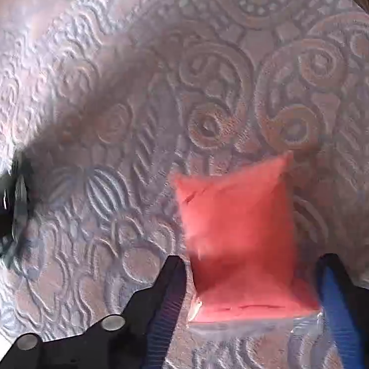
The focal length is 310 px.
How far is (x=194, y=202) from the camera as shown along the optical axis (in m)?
0.12

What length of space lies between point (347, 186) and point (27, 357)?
13.2 centimetres

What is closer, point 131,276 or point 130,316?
point 130,316

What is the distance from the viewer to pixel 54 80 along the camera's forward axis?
22.1 centimetres

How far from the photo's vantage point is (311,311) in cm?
10.5

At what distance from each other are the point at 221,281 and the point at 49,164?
0.503ft

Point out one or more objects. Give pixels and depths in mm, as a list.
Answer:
- red pouch (241,220): 112 mm

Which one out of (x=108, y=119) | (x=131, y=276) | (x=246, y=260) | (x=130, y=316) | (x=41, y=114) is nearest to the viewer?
(x=130, y=316)

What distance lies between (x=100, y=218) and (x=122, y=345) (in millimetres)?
106

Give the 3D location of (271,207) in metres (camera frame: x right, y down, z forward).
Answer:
(0.032, 0.008, 0.109)

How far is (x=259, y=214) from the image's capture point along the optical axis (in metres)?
0.11

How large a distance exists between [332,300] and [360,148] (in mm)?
66

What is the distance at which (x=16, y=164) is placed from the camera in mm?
201

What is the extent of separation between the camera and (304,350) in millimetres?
113

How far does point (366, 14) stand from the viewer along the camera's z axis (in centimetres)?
11.8

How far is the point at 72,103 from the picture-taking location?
0.20 metres

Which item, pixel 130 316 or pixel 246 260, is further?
pixel 246 260

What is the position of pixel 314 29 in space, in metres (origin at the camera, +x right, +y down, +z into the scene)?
(0.062, -0.080, 0.131)
